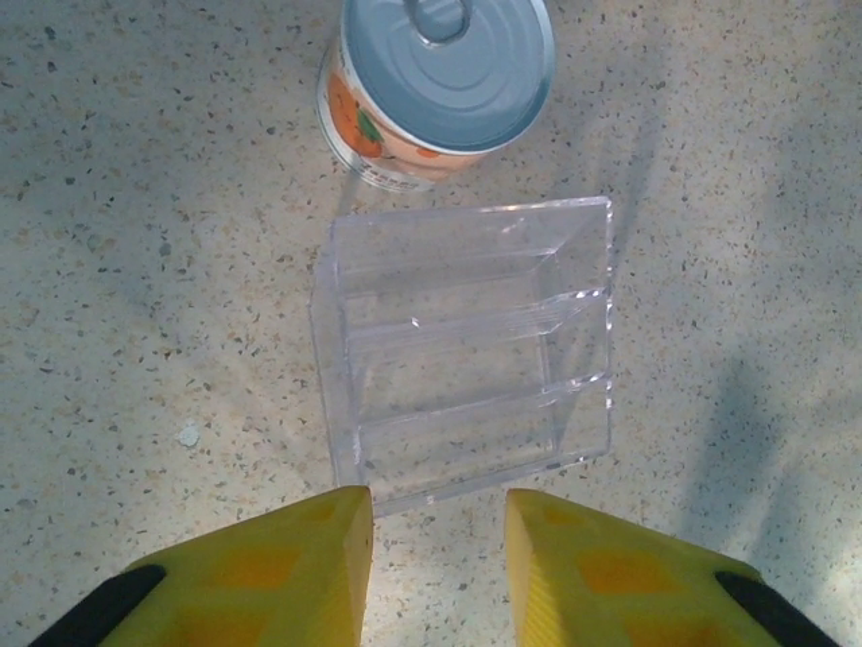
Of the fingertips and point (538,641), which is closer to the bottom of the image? point (538,641)
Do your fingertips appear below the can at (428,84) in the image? yes
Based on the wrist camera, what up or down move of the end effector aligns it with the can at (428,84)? 0.065 m up
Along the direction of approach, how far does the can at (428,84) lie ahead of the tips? about 0.118 m
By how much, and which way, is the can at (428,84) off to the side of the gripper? 0.004 m left
